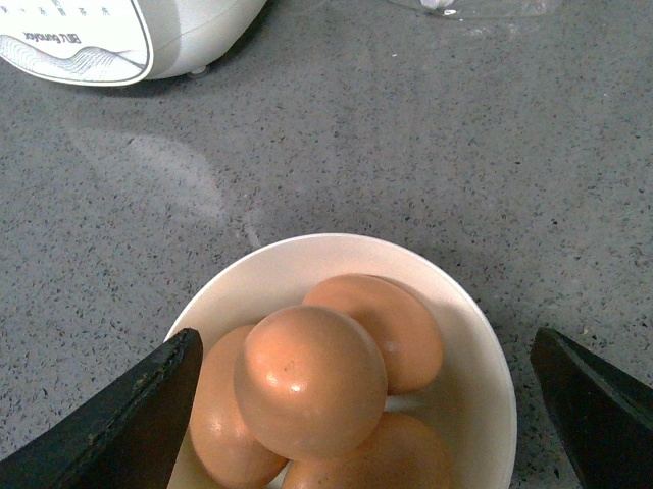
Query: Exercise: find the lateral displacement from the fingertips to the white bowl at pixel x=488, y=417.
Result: The TCP must translate sideways to align with the white bowl, by 41 mm right.
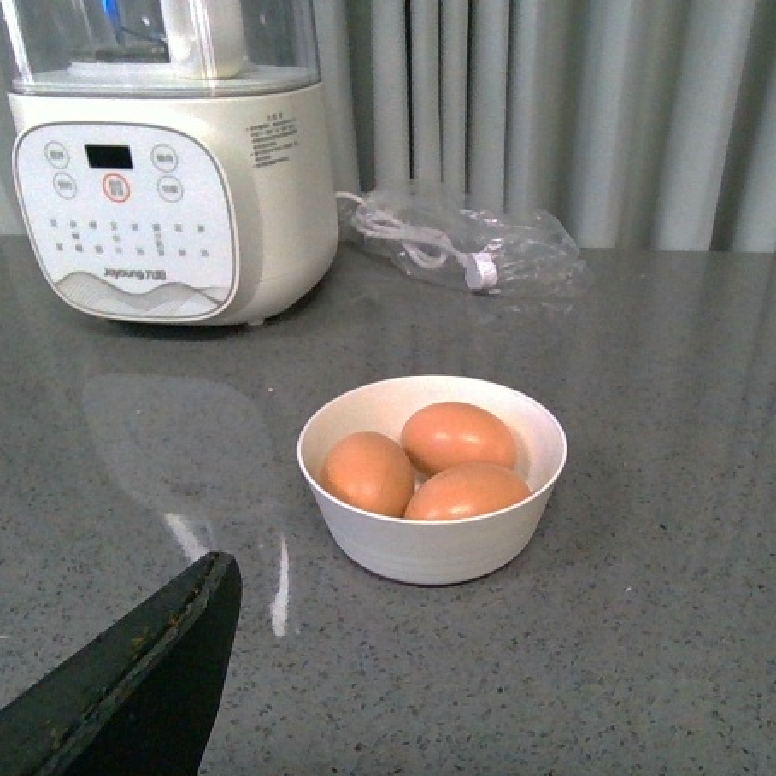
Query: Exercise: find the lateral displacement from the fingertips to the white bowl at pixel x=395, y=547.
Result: The TCP must translate sideways to align with the white bowl, by 29 mm left.
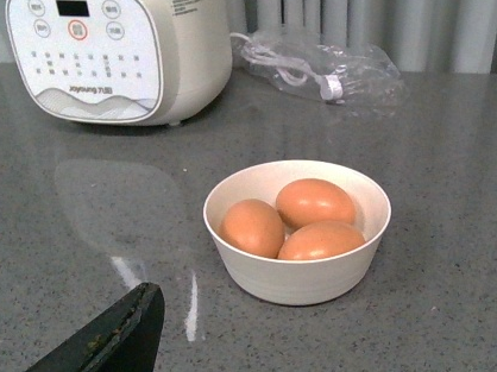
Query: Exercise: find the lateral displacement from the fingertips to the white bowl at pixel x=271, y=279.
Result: The TCP must translate sideways to align with the white bowl, by 29 mm left.
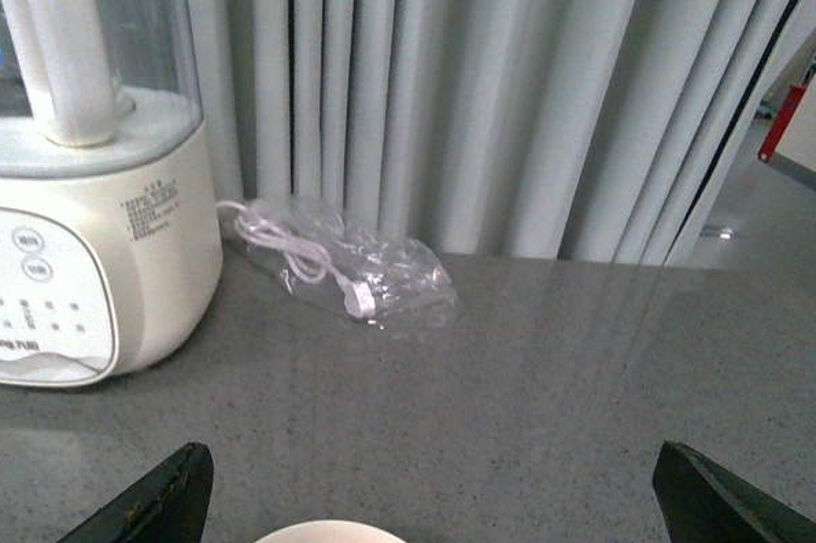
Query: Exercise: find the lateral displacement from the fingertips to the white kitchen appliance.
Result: The TCP must translate sideways to align with the white kitchen appliance, by 180 mm left.
